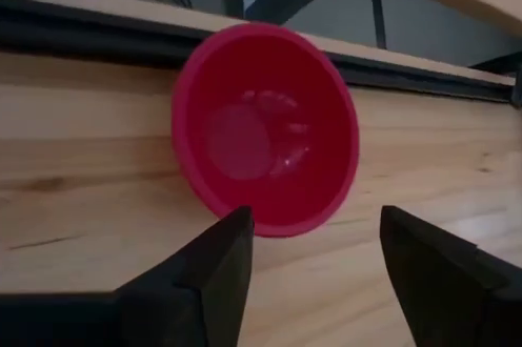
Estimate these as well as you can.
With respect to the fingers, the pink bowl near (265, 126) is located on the left.
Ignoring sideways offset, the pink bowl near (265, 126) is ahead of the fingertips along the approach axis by 14.5 cm.
